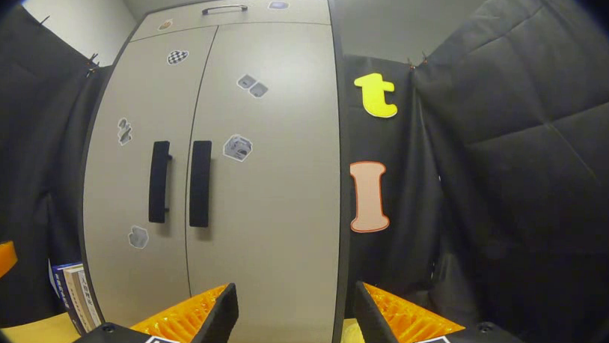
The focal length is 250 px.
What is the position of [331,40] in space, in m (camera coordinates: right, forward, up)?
(0.057, 0.431, 0.310)

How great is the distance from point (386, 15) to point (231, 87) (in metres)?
1.144

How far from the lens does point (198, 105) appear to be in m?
0.391

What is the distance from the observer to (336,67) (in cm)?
41.5

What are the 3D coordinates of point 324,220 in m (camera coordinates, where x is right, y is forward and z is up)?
(0.031, 0.367, -0.087)

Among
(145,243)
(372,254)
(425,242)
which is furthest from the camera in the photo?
(372,254)

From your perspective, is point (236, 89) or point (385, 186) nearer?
point (236, 89)

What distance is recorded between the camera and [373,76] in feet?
3.719

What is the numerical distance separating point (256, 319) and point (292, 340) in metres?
0.081

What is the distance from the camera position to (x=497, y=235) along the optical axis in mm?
462

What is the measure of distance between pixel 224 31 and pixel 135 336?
58.0cm

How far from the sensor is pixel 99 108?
381 millimetres

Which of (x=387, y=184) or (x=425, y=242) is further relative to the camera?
(x=387, y=184)

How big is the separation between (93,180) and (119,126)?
141 mm

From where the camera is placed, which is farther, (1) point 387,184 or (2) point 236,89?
(1) point 387,184

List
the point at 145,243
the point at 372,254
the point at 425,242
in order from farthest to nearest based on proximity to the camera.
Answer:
the point at 372,254
the point at 425,242
the point at 145,243

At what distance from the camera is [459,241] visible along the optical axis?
60.7cm

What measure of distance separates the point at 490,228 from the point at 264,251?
1.932 feet

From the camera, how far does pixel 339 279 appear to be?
351 millimetres

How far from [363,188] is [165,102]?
902mm

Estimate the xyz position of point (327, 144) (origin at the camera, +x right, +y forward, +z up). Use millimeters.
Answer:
(37, 389, 51)

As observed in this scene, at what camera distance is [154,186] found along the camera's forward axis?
1.094 feet

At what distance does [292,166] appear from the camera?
37.9 cm
